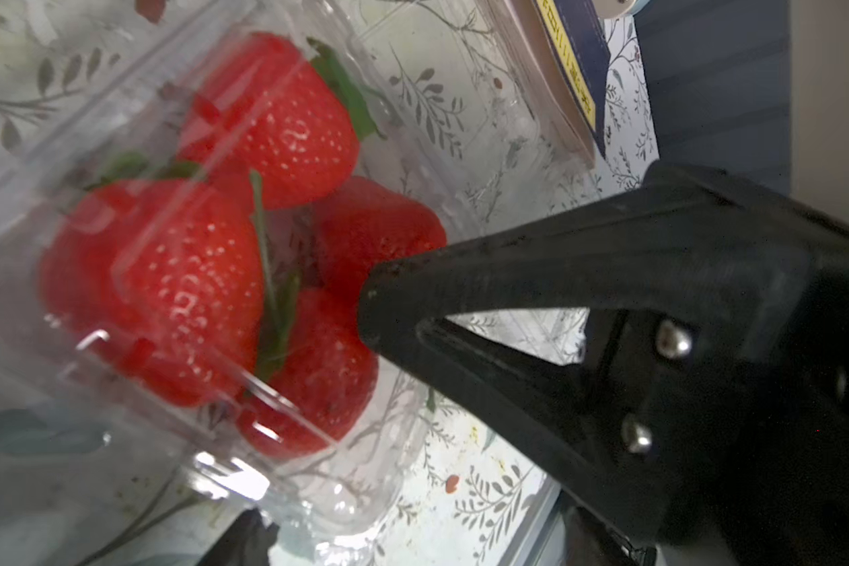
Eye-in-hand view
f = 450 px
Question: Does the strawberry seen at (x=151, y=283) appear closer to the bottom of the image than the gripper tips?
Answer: no

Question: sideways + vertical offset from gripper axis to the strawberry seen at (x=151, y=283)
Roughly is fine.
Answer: left by 5 centimetres and up by 5 centimetres

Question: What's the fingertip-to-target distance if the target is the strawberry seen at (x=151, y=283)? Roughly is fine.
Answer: 7 centimetres

